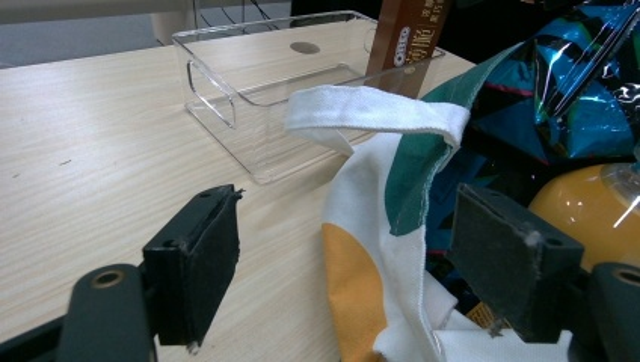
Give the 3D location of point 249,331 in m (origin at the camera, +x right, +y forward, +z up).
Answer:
(-0.043, 0.198, -0.091)

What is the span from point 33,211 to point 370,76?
0.29m

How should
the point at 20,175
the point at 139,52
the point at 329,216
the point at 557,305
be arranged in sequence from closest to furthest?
the point at 557,305 < the point at 329,216 < the point at 20,175 < the point at 139,52

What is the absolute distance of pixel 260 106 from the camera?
235mm

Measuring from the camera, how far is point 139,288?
0.197 feet

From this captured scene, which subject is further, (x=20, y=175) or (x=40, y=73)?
(x=40, y=73)

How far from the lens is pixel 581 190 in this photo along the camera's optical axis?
0.12m

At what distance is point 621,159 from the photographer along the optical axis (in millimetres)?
134

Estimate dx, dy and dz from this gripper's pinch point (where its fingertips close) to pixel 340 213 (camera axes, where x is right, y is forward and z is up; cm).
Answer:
(0.3, 9.5, -1.3)

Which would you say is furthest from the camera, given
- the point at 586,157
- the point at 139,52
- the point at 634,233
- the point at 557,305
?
the point at 139,52

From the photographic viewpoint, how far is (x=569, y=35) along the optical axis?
0.14 metres

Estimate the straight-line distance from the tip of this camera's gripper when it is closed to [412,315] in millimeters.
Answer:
54

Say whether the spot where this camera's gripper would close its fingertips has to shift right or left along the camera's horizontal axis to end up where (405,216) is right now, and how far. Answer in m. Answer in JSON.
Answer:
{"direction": "right", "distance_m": 0.029}

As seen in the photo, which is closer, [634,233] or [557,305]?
[557,305]

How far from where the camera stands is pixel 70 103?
1.116ft

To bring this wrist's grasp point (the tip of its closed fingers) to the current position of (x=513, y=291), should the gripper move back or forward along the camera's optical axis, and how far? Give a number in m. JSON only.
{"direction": "back", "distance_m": 0.039}

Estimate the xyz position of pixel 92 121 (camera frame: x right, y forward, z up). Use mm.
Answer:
(-226, 323, 59)

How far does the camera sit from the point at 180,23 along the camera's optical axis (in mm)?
1670

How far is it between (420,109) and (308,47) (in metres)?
0.34

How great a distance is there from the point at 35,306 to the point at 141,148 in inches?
6.09

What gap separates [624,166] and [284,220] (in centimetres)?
20.5

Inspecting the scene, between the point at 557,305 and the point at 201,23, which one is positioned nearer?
the point at 557,305

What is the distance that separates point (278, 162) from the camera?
0.994ft

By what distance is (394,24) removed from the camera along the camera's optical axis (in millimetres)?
332

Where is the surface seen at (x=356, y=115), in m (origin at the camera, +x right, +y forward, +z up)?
(0.018, 0.156, 0.031)

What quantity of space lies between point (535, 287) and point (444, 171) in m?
0.14

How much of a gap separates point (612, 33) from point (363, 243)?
15.2 centimetres
